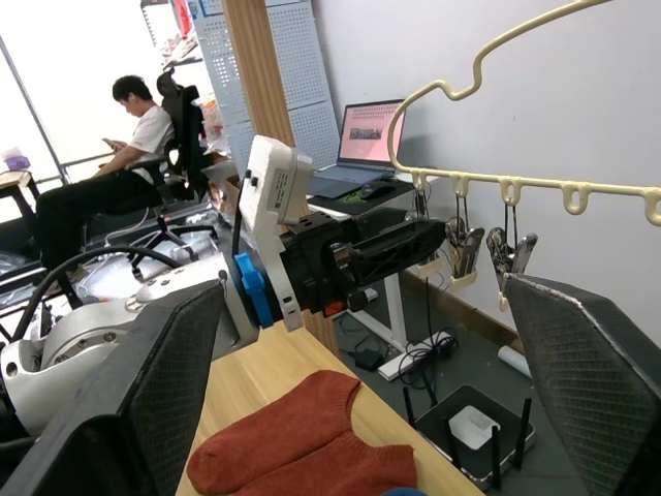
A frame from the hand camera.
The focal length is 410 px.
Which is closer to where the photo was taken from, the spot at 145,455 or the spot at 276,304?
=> The spot at 145,455.
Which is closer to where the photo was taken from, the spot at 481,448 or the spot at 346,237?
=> The spot at 346,237.
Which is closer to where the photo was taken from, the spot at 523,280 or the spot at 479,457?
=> The spot at 523,280.
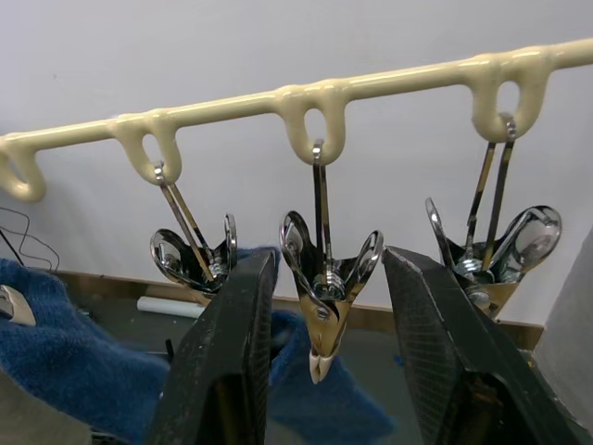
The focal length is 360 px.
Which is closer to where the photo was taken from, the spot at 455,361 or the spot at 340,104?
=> The spot at 455,361.
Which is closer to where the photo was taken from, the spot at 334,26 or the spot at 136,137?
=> The spot at 136,137.
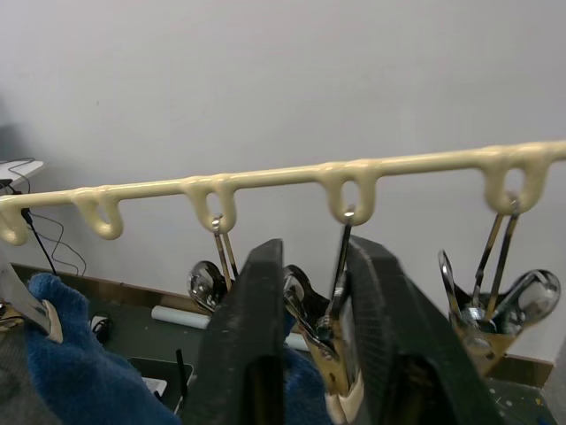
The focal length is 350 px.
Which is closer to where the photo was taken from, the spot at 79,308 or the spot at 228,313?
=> The spot at 228,313.
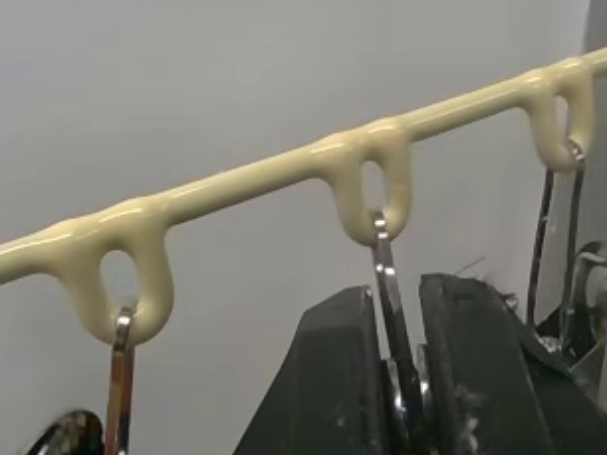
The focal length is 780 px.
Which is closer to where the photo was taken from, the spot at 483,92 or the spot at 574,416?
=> The spot at 574,416.
